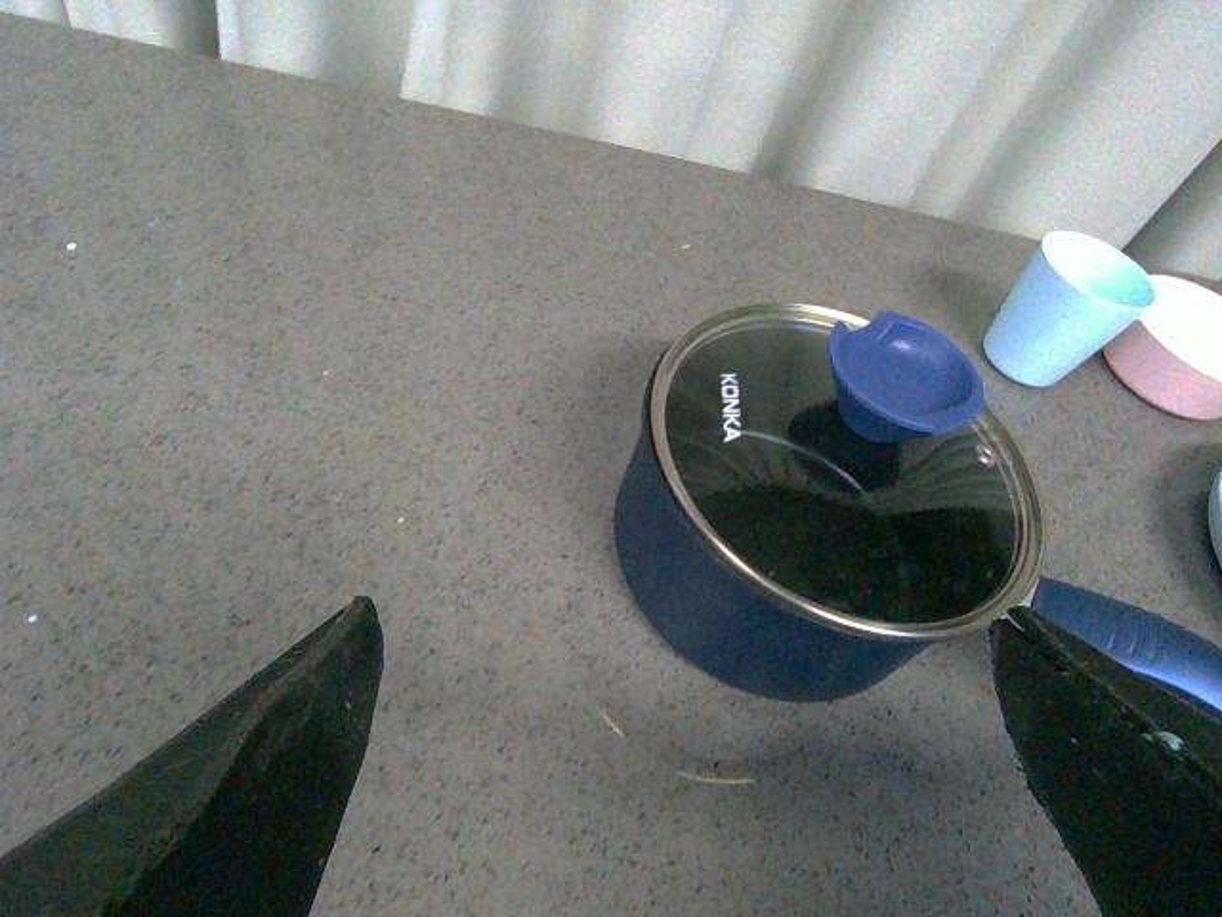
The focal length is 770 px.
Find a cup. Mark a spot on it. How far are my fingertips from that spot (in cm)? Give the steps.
Where the fingertips would meet: at (675, 630), depth ≈ 10.2 cm
Cup: at (1079, 291), depth ≈ 45.9 cm
Forward = object depth − fingertip depth = 45.9 − 10.2 = 35.7 cm
Right of the fingertips ≈ 27.7 cm
Down from the fingertips ≈ -13.0 cm
Total distance = √(forward² + right² + down²) = √(35.7² + 27.7² + (-13.0)²) = 47.0 cm
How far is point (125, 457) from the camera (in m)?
0.334
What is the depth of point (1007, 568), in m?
0.299
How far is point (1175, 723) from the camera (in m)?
0.075
